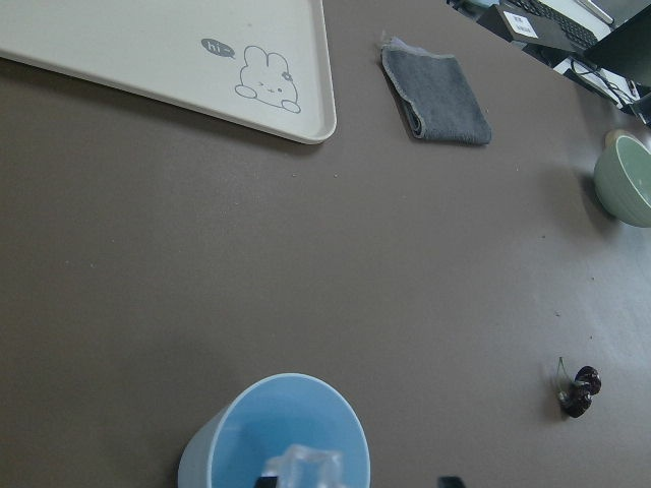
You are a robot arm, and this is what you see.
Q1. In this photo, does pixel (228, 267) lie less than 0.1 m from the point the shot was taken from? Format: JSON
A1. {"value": false}

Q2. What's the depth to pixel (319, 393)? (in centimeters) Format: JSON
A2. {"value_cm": 22.6}

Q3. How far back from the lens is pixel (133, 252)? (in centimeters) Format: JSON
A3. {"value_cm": 28.6}

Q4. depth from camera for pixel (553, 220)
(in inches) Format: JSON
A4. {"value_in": 22.1}

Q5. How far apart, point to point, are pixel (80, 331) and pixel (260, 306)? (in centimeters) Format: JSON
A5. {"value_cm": 10.8}

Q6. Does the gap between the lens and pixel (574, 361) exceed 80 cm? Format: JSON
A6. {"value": false}

